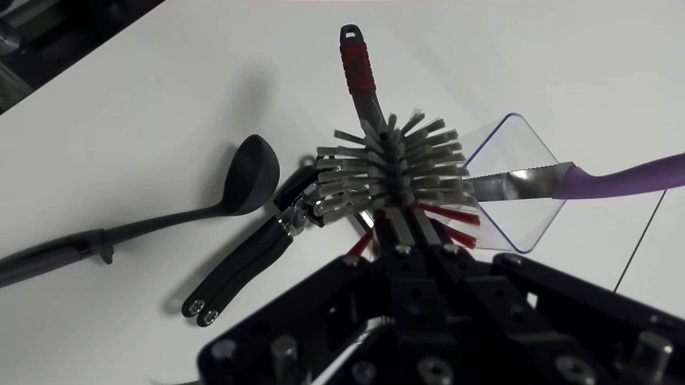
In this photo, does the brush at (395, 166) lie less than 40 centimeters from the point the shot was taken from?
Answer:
yes
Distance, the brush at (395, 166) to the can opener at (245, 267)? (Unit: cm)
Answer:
26.3
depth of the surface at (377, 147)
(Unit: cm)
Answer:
18.7
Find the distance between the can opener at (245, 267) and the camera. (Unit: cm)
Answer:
39.2
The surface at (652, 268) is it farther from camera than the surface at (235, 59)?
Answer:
yes
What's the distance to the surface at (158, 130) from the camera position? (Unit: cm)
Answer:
40.2
